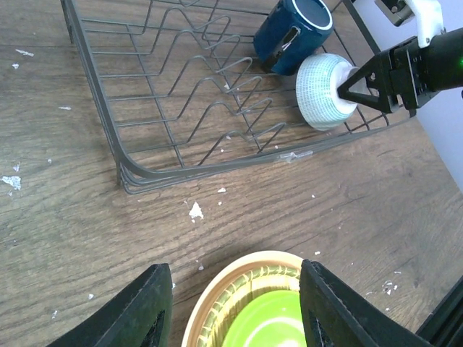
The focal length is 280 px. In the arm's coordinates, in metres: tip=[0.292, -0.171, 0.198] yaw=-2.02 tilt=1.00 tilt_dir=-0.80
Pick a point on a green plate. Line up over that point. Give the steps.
Green plate: pixel (269, 322)
Where the gripper would land: (135, 305)
Gap right in the image ≈ 0.113 m
Gap up in the image ≈ -0.014 m
Image right, in the arm's axes = (cos(yaw), sin(yaw)) = (cos(-2.02), sin(-2.02)) = (-0.434, -0.901)
Image up, in the arm's axes = (-sin(yaw), cos(yaw)) = (0.901, -0.434)
Move = gap right × image right + gap up × image up = 0.113 × (-0.434, -0.901) + (-0.014) × (0.901, -0.434) = (-0.062, -0.096) m
Target = tip + move = (0.292, -0.171) + (-0.062, -0.096) = (0.230, -0.267) m
Distance to move = √((-0.062)² + (-0.096)²) = 0.114 m
Lined up already (within 0.02 m)? 0.114 ≥ 0.02, so no
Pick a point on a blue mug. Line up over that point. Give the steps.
Blue mug: pixel (296, 28)
Where the gripper would land: (135, 305)
Gap right in the image ≈ 0.135 m
Gap up in the image ≈ 0.319 m
Image right, in the arm's axes = (cos(yaw), sin(yaw)) = (cos(-2.02), sin(-2.02)) = (-0.434, -0.901)
Image up, in the arm's axes = (-sin(yaw), cos(yaw)) = (0.901, -0.434)
Move = gap right × image right + gap up × image up = 0.135 × (-0.434, -0.901) + 0.319 × (0.901, -0.434) = (0.229, -0.260) m
Target = tip + move = (0.292, -0.171) + (0.229, -0.260) = (0.521, -0.431) m
Distance to move = √(0.229² + (-0.260)²) = 0.346 m
Lined up already (within 0.02 m)? 0.346 ≥ 0.02, so no
